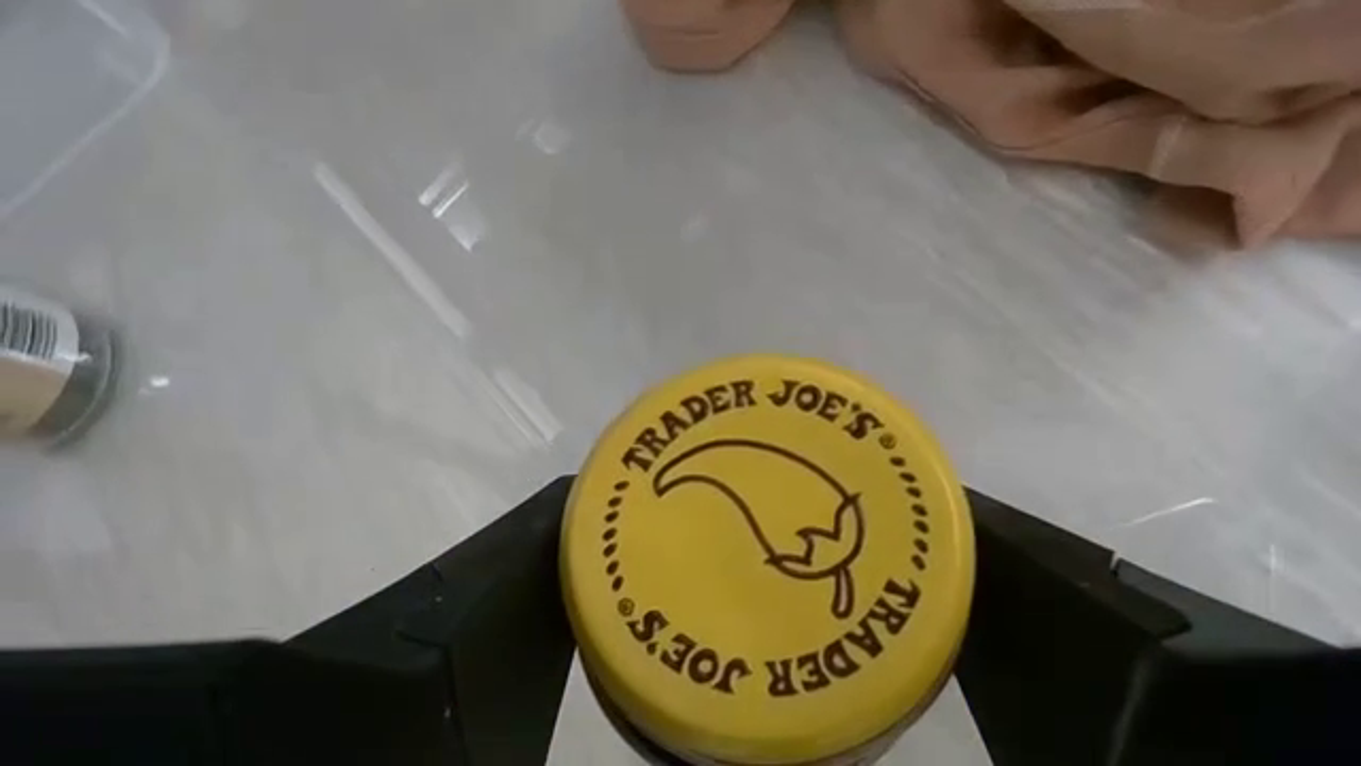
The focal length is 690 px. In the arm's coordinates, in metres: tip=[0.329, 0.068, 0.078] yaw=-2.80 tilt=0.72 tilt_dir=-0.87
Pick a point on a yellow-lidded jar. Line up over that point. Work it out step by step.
Yellow-lidded jar: at (766, 558)
Where the gripper would land: (762, 502)
Error right in the image ~ 0.007 m
Error up in the image ~ -0.010 m
Image right, in the arm's axes = (cos(yaw), sin(yaw)) = (cos(-2.80), sin(-2.80)) = (-0.942, -0.335)
Image up, in the arm's axes = (-sin(yaw), cos(yaw)) = (0.335, -0.942)
Move = error right * image right + error up * image up = 0.007 * (-0.942, -0.335) + (-0.010) * (0.335, -0.942) = (-0.010, 0.007) m
Target = tip + move = (0.329, 0.068) + (-0.010, 0.007) = (0.319, 0.075) m
Distance to move = sqrt((-0.010)**2 + 0.007**2) = 0.012 m
Lined up before moving (within 0.02 m)? 0.012 < 0.02, so yes
